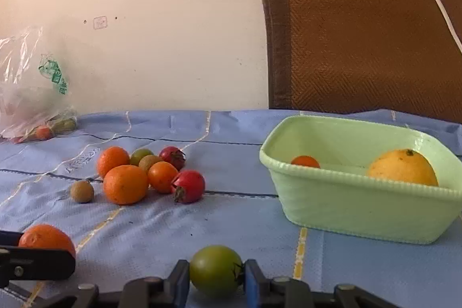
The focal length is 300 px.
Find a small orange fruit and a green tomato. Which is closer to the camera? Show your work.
Small orange fruit: pixel (125, 182), depth ≈ 24.8 cm
Green tomato: pixel (216, 265), depth ≈ 13.4 cm
Compare the depths: 13.4 < 24.8
Closer: green tomato
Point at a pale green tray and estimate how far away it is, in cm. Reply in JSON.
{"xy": [336, 197], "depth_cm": 18.3}
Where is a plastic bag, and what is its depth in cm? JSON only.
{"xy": [18, 90], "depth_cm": 44.9}
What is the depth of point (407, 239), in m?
0.184
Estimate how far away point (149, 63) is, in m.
0.494
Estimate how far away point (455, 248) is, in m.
0.173
